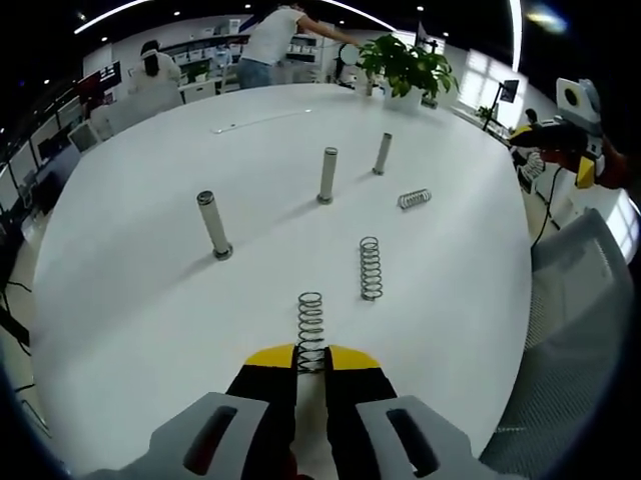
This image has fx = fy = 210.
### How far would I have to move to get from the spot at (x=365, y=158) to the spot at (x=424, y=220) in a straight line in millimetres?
141 millimetres

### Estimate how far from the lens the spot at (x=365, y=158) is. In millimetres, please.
294 millimetres

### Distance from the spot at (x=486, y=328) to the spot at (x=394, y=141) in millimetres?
375 millimetres

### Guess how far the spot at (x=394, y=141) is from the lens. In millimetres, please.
370 millimetres

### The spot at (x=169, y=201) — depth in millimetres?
202 millimetres

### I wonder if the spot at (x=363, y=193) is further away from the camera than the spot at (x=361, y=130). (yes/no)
no

